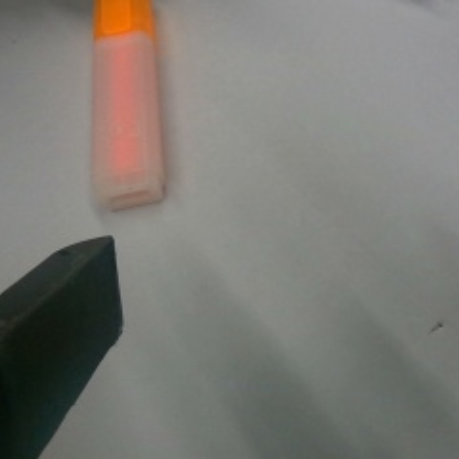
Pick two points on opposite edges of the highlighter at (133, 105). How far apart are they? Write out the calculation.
Physical size ≈ 2.8 cm
Edges: (92, 105), (159, 105)
Size in the image = 159 - 92 = 67 px
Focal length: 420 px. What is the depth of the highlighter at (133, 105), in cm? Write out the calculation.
Depth = focal length · physical size / size in the image = 420 · 2.8 / 67 = 17.6 cm
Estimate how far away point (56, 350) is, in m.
0.071
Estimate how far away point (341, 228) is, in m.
0.148
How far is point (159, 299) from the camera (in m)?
0.143
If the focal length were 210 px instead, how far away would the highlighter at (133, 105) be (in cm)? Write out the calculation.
Depth = focal length · physical size / size in the image = 210 · 2.8 / 67 = 8.8 cm
